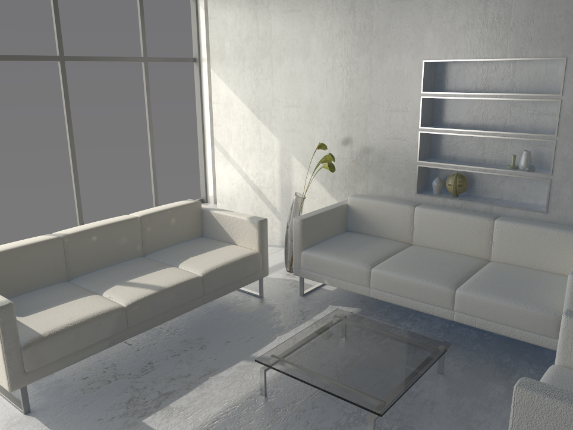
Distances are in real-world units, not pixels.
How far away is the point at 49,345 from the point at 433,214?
256cm

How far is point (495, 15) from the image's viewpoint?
11.2 ft

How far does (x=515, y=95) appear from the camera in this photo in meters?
3.45

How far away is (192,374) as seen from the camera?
290 cm

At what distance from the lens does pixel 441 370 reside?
9.45 feet

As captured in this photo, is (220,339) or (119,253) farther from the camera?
(119,253)

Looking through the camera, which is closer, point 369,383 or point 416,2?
point 369,383

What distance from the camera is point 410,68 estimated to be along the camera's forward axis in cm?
386

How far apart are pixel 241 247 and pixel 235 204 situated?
1511 millimetres

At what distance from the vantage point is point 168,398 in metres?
2.69

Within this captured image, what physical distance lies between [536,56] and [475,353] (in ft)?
6.17

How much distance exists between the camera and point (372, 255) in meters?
3.63

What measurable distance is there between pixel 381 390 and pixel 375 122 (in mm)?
2309

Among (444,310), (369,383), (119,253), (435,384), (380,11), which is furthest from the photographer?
(380,11)

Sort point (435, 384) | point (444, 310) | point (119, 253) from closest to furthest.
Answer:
point (435, 384) → point (444, 310) → point (119, 253)

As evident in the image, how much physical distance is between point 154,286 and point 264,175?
2.10 m

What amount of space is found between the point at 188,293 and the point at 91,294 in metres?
0.57

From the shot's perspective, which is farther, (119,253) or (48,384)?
(119,253)

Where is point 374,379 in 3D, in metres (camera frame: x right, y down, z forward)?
(0.42, 0.78, 2.51)

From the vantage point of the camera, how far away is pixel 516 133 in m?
3.49

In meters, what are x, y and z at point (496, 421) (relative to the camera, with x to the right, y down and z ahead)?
(0.99, 0.98, 2.49)

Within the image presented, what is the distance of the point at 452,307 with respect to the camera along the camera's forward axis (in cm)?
313

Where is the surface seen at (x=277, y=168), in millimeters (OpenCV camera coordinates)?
(-85, -433, 4867)
